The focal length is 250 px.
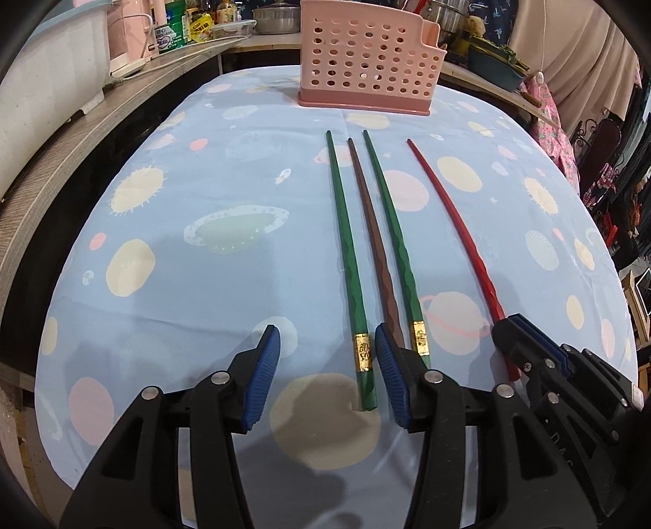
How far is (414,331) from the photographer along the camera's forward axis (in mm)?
128

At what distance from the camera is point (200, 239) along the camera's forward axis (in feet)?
0.508

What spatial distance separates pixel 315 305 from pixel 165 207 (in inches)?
5.72

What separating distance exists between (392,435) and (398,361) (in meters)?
0.052

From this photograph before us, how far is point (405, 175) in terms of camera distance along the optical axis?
0.664 feet

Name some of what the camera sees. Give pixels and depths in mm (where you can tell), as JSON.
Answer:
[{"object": "wooden counter", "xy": [81, 134]}, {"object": "pink perforated utensil holder", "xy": [368, 61], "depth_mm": 220}]

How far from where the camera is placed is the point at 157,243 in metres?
0.150

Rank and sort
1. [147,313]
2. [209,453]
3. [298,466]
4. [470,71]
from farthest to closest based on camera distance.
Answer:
[470,71]
[147,313]
[298,466]
[209,453]

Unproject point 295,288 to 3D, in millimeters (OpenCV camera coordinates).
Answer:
(-18, 14, 141)

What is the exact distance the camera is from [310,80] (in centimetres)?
24.3

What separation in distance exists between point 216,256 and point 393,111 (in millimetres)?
285

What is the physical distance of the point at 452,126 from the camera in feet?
0.918

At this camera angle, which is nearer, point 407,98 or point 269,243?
point 269,243

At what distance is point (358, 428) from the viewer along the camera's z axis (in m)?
0.103

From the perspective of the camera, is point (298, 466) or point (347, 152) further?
point (347, 152)

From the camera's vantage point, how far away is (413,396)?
0.070m

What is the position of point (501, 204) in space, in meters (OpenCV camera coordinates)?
(0.174, -0.059, 0.199)

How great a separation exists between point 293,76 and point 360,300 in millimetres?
415
